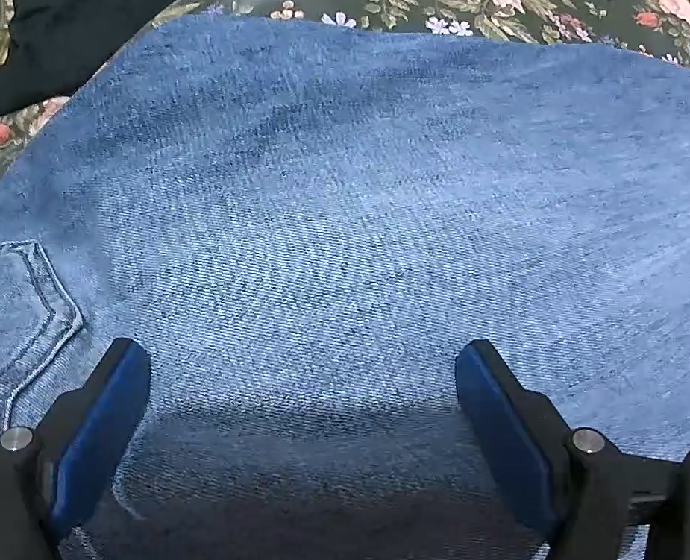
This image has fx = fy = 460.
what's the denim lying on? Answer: a dark fabric with a floral print
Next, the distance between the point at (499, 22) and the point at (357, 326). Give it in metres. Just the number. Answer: 0.197
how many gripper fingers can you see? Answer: there are two gripper fingers.
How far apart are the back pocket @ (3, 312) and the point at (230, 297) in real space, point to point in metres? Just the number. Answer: 0.084
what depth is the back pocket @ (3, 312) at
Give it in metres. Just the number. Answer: 0.124
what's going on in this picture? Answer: a gripper with two blue-padded fingers is held over a piece of blue denim clothing lying on a dark flowery fabric.
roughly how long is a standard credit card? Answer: a standard credit card is about 8.5 centimeters long.
